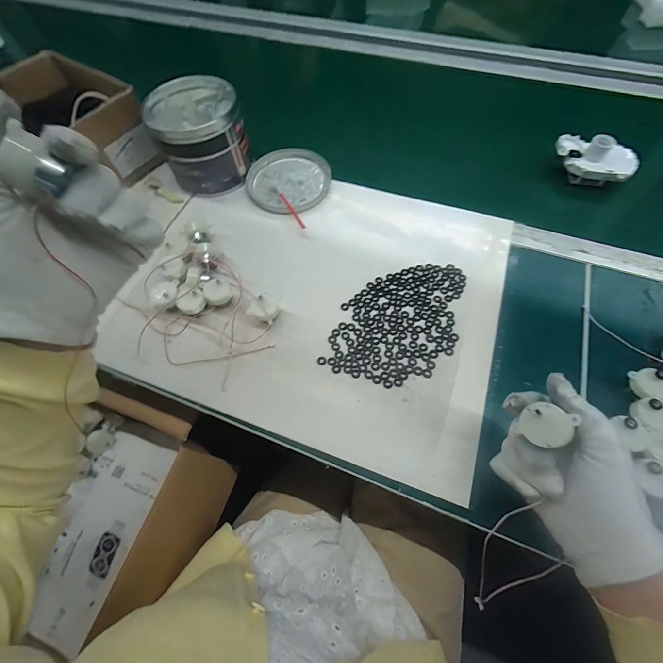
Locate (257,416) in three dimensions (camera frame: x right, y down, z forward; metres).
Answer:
(-0.079, 0.091, 0.333)

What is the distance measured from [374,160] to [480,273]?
0.986m

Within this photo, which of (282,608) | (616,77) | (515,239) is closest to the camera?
(282,608)

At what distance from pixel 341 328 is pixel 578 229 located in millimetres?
784

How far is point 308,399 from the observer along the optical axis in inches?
13.33

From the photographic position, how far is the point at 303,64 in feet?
3.364

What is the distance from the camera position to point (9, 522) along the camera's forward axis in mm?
242

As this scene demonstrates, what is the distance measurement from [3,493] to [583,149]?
2.520ft

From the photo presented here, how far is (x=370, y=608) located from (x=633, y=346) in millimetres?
408

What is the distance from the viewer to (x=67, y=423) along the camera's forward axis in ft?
0.811

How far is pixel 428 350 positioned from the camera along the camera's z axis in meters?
0.360

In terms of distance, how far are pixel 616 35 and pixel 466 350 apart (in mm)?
1012

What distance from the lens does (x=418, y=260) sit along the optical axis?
0.416 m

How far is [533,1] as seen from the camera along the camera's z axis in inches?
33.20

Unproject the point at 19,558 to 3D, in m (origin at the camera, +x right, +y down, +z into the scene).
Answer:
(-0.235, 0.171, 0.234)

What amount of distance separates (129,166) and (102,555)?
545 mm

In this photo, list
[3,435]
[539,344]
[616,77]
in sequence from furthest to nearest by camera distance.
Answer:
1. [616,77]
2. [539,344]
3. [3,435]

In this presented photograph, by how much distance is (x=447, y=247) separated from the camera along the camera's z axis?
16.62 inches

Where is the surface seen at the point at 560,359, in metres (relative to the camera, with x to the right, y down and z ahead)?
(0.258, 0.031, 0.350)

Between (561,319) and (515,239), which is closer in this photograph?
(561,319)

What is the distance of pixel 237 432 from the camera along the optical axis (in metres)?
0.467

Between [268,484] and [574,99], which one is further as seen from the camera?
[574,99]
